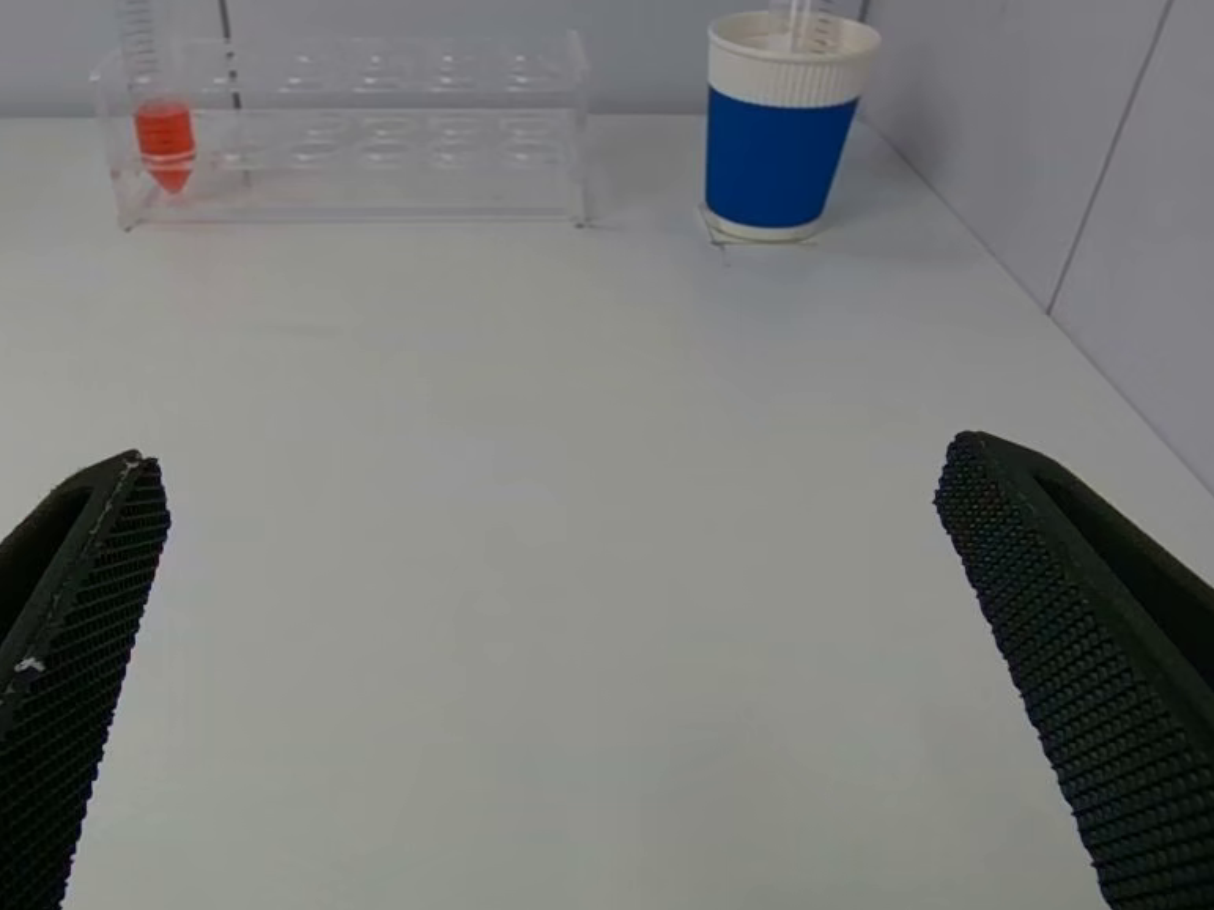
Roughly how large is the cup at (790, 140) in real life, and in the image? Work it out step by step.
Real span ≈ 8.8 cm
Endpoints: (788, 239), (793, 50)
Span in the image = sqrt((793 - 788)^2 + (239 - 50)^2) = 189 px
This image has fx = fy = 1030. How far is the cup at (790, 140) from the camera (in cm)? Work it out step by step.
Distance from the camera = focal length * real span / span in the image = 1030 * 8.8 / 189 = 48.0 cm
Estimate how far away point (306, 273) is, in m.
0.48
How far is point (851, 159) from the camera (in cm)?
59.2
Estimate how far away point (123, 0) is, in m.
0.49
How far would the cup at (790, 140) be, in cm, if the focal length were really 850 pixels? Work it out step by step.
Distance from the camera = focal length * real span / span in the image = 850 * 8.8 / 189 = 39.6 cm
